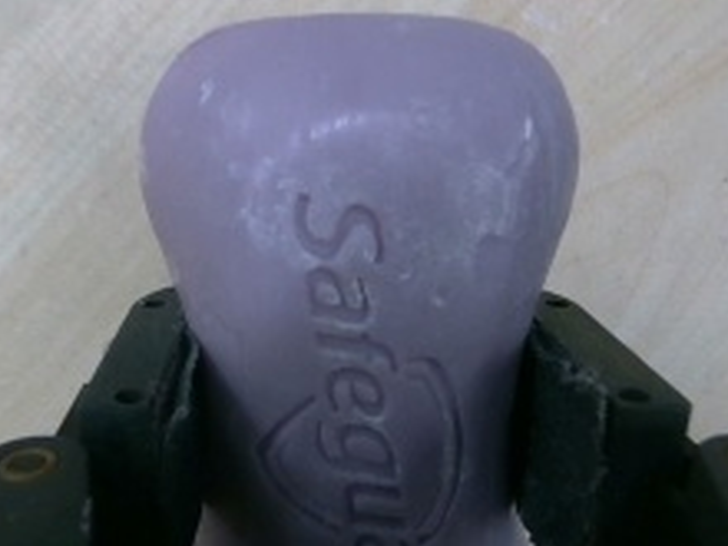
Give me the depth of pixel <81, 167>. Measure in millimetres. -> Approximately 123 mm
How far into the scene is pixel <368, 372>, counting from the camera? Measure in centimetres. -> Approximately 7.5 cm
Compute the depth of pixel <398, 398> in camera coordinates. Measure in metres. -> Approximately 0.076 m
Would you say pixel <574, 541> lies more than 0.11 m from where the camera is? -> Nope
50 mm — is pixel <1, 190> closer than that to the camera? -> Nope
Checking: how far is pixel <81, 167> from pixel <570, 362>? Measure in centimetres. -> Approximately 8.9 cm
